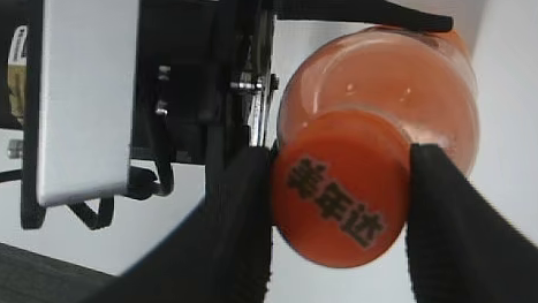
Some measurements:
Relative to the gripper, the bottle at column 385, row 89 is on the right.
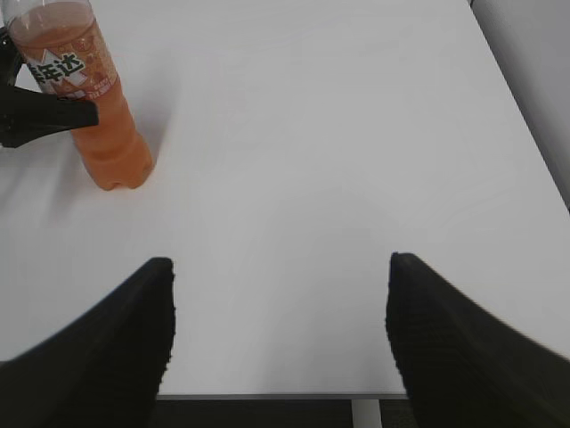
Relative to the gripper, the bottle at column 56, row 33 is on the left.
